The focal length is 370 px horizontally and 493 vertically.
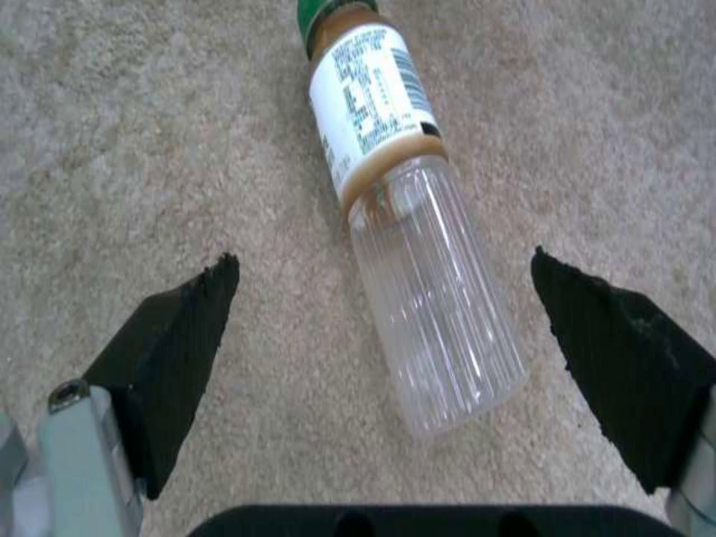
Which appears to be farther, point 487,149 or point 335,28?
point 487,149

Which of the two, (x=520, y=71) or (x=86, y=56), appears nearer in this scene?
(x=86, y=56)

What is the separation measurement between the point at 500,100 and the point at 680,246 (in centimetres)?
13.2

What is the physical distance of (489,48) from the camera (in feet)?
0.81

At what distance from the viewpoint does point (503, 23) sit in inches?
10.08

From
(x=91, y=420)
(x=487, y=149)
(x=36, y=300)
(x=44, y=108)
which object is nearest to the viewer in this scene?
(x=91, y=420)

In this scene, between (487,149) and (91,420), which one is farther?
(487,149)

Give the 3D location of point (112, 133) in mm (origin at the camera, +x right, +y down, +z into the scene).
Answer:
(-122, -49, 178)

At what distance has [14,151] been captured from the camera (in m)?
0.17

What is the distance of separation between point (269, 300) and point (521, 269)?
0.14 meters

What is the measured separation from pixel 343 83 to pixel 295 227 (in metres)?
0.06

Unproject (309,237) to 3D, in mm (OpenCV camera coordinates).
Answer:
(-25, -11, 182)

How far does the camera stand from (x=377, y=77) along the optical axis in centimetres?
15.3

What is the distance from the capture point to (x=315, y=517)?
0.05 m

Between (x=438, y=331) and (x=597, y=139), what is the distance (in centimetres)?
17.9

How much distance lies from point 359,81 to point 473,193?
9.1 cm

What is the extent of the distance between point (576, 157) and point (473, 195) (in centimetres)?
8.1

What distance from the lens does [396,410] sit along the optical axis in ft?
0.54

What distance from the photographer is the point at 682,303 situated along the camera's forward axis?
0.21 metres

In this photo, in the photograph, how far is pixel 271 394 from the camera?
0.516ft

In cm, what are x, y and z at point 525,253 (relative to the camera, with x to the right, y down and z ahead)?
(9.4, -0.5, 20.4)

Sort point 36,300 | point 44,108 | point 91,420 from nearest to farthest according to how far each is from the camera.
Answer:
point 91,420 → point 36,300 → point 44,108

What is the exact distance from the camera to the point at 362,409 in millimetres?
163
